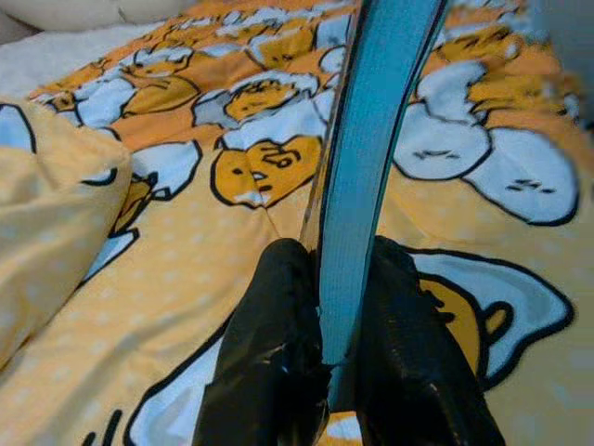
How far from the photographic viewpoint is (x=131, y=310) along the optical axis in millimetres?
283

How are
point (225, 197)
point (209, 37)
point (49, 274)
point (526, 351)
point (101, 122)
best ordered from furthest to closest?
1. point (209, 37)
2. point (101, 122)
3. point (225, 197)
4. point (49, 274)
5. point (526, 351)

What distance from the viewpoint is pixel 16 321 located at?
27.8 centimetres

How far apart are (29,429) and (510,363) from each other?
0.290 m

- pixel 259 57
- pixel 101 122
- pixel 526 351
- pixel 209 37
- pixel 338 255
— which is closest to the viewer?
pixel 338 255

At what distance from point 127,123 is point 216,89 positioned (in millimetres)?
158

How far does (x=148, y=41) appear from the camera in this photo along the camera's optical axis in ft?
3.283

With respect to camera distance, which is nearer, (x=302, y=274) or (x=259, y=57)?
(x=302, y=274)

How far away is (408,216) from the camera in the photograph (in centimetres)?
30.7

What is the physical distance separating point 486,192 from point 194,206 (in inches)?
10.57

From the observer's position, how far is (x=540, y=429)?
191mm

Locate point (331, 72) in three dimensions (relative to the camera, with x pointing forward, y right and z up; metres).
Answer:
(0.608, 0.059, 0.241)

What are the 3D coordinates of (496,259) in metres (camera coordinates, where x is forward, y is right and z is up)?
(0.264, 0.141, -0.027)

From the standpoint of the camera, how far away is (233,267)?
0.295m

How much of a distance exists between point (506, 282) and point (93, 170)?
37.7 centimetres

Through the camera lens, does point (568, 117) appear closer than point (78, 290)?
No

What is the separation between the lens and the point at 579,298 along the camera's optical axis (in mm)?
245

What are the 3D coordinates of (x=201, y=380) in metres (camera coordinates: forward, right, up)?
(0.232, -0.057, -0.098)

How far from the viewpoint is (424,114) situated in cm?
43.2

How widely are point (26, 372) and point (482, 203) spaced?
0.362m

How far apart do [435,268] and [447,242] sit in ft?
0.097

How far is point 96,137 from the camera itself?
0.467 m

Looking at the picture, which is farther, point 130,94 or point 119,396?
point 130,94
